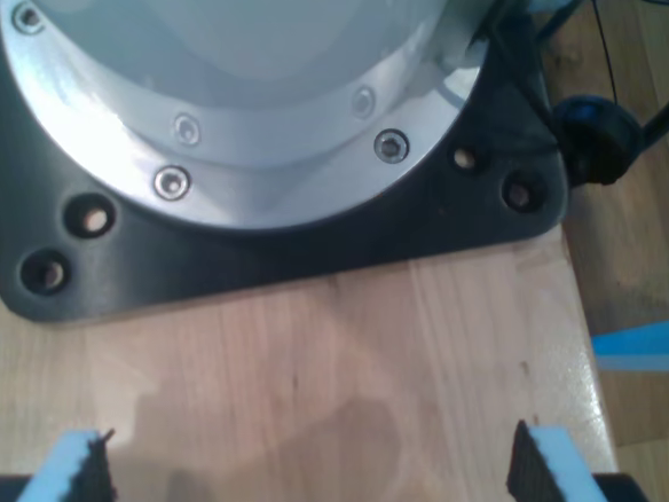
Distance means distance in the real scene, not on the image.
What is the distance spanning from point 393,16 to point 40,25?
0.311 ft

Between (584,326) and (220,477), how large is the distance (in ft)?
0.34

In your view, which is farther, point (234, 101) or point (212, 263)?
point (212, 263)

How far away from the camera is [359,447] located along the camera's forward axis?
17.9cm

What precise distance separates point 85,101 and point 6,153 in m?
0.03

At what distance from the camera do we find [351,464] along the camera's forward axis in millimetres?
178

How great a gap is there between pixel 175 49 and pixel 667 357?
519 millimetres

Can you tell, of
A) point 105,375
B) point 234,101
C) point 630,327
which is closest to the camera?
point 234,101

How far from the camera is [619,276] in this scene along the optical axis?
1034 millimetres

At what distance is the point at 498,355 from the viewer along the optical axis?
0.18m

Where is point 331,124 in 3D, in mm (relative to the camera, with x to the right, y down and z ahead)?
(-1, -29, 161)

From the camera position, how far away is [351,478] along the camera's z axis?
0.18 m

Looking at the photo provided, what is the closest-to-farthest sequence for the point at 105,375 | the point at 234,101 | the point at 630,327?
the point at 234,101 < the point at 105,375 < the point at 630,327

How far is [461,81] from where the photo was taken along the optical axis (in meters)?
0.17

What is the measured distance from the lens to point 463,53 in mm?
172

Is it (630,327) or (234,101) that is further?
(630,327)

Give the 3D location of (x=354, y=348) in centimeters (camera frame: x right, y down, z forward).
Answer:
(0.5, 2.6, 18.2)

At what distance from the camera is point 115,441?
0.575 ft

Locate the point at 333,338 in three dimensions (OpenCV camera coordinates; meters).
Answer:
(0.000, 0.023, 0.182)

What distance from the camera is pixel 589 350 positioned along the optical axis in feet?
0.61

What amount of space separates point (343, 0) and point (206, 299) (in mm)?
94

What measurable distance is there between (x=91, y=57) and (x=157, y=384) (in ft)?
0.27

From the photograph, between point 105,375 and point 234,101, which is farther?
point 105,375
